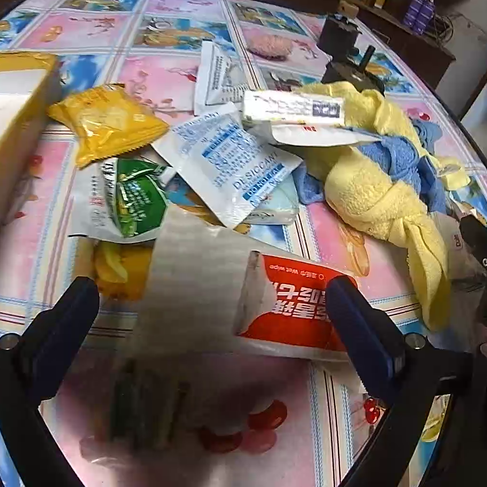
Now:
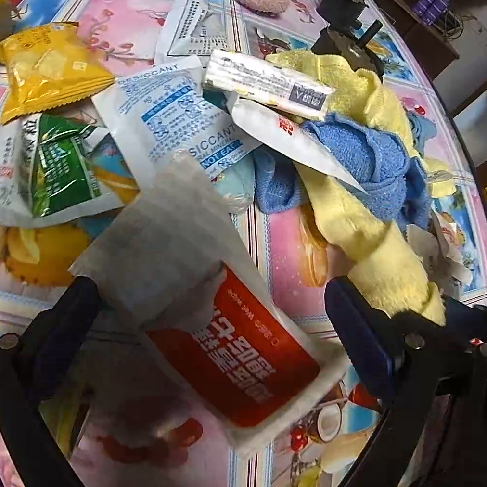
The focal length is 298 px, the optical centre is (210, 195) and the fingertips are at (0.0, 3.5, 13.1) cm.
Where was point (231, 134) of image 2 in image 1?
[274, 159]
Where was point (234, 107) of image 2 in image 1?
[271, 132]
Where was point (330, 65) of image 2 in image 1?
[340, 91]
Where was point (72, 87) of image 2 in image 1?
[136, 135]
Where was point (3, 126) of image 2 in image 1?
[81, 170]
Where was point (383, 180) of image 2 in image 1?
[399, 171]
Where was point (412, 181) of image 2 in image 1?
[424, 175]
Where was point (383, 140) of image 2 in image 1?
[394, 141]
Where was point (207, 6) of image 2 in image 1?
[229, 59]
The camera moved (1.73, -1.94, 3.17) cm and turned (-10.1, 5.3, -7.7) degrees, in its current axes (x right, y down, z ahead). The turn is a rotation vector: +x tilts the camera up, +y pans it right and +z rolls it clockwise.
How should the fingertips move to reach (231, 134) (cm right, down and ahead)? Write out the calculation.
Same point in image 1: (274, 159)
Lens distortion: too large to triangulate
Depth by eye ≈ 13.8 cm
Right of the camera = (x - centre x) × depth / focal length = (231 - 210) × 13.8 / 298 = 1.0 cm
Down from the camera = (y - centre y) × depth / focal length = (134 - 195) × 13.8 / 298 = -2.8 cm
Offset = (right, down, depth) - fingertips = (1.0, -2.8, 13.8) - (0.0, 3.5, 13.1) = (1.0, -6.3, 0.7) cm
Between the fingers? no
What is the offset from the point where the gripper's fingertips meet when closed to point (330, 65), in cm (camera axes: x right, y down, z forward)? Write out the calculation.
Same point in image 1: (340, 91)
Lens distortion: too large to triangulate
Depth by eye ≈ 17.2 cm
Right of the camera ≈ 7.9 cm
Down from the camera ≈ -8.6 cm
Offset = (right, down, depth) - fingertips = (7.9, -8.6, 17.2) - (0.0, 3.5, 13.1) = (7.9, -12.1, 4.1) cm
Between the fingers? no
